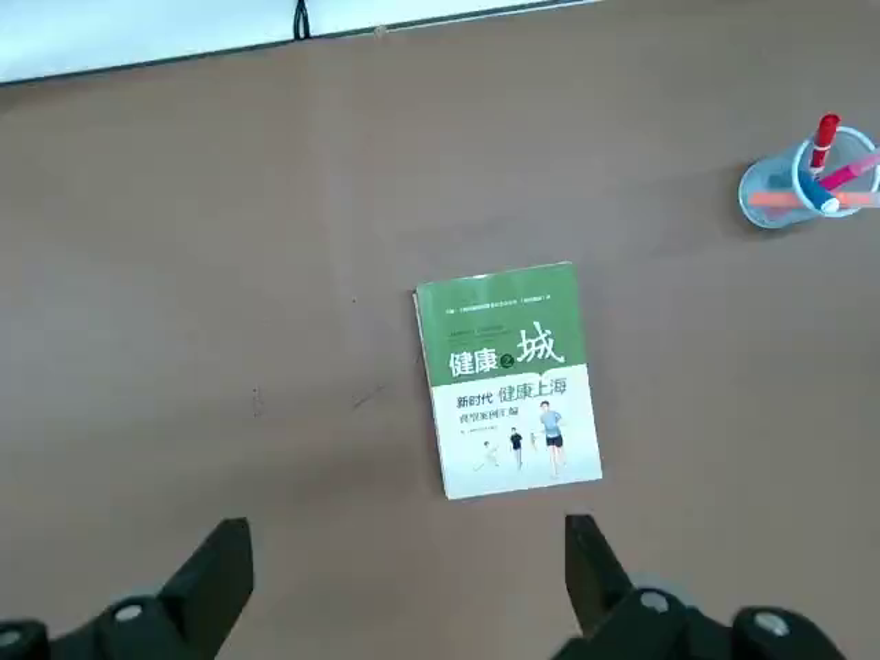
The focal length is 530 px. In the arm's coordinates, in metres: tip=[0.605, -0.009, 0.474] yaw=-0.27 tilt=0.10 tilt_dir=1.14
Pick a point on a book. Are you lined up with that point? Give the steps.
Book: at (502, 336)
Going straight down, the gripper lands at: (429, 377)
Offset right in the image ~ 0.080 m
Offset up in the image ~ 0.044 m
Image right, in the arm's axes = (cos(yaw), sin(yaw)) = (cos(-0.27), sin(-0.27)) = (0.964, -0.267)
Image up, in the arm's axes = (-sin(yaw), cos(yaw)) = (0.267, 0.964)
Move = offset right * image right + offset up * image up = 0.080 * (0.964, -0.267) + 0.044 * (0.267, 0.964) = (0.089, 0.021) m
New position = tip + move = (0.605, -0.009) + (0.089, 0.021) = (0.694, 0.012) m
Distance to move = sqrt(0.089**2 + 0.021**2) = 0.091 m
Lined up (within 0.02 m)? 0.091 >= 0.02, so no
